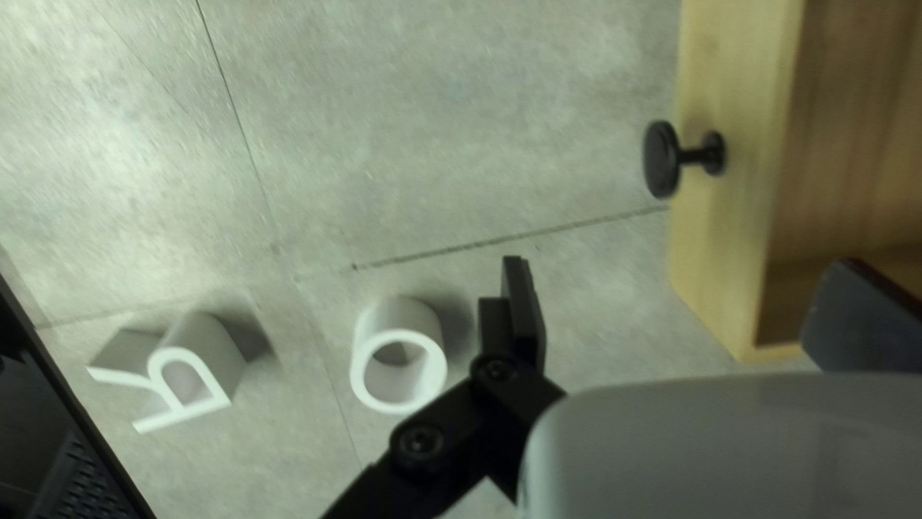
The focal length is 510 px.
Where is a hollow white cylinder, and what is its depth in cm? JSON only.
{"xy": [398, 368], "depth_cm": 37.7}
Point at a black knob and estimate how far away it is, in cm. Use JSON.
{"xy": [667, 157], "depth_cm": 19.5}
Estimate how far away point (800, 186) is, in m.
0.248
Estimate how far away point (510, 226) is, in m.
0.337
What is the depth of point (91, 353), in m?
0.344
